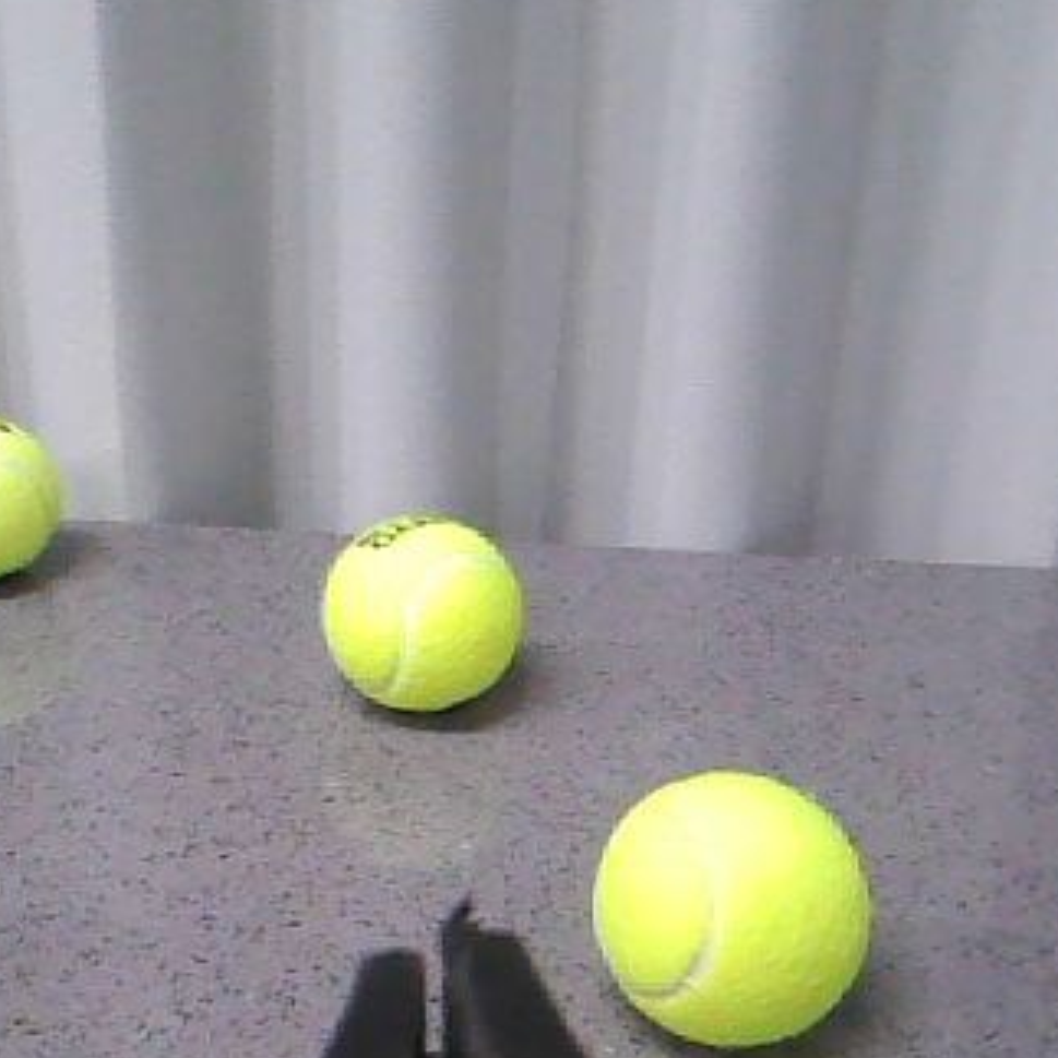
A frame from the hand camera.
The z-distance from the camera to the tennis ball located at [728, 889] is 15in.
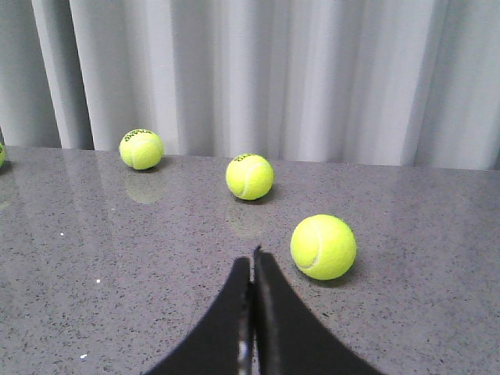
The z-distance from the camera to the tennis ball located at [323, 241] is 15in.
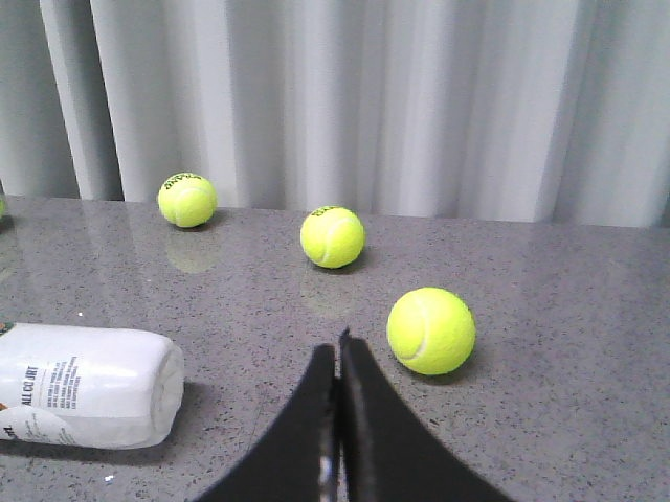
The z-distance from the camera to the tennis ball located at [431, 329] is 15in.
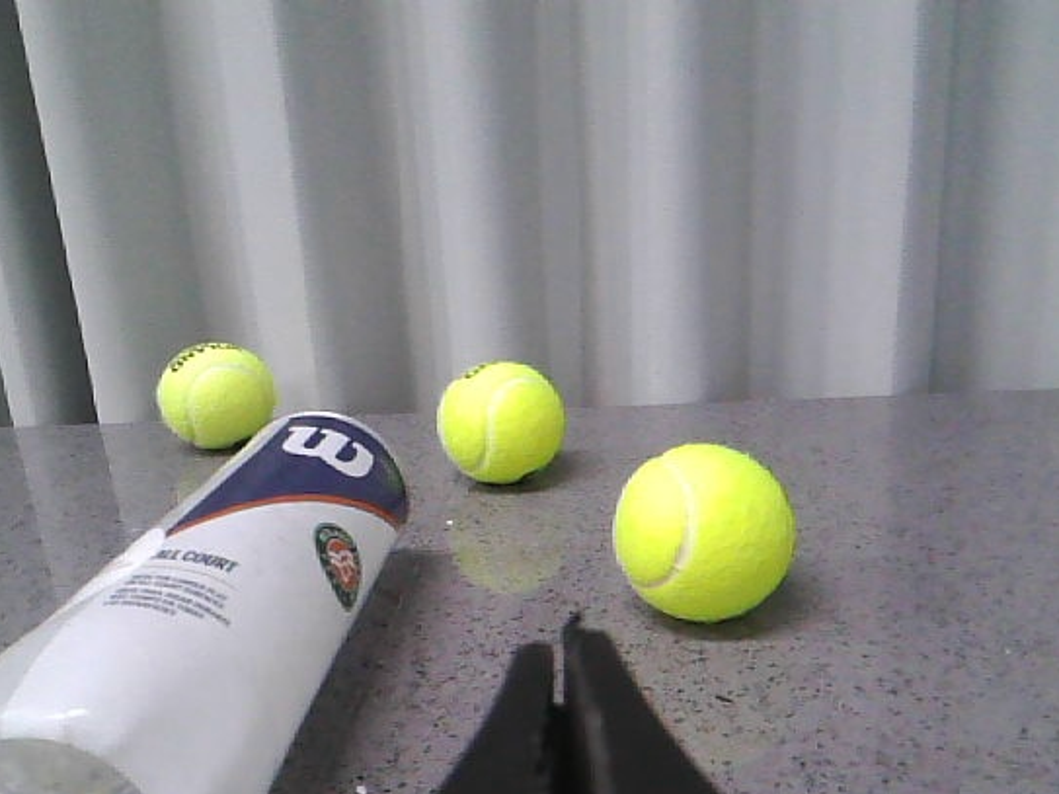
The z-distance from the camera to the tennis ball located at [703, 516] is 13in.
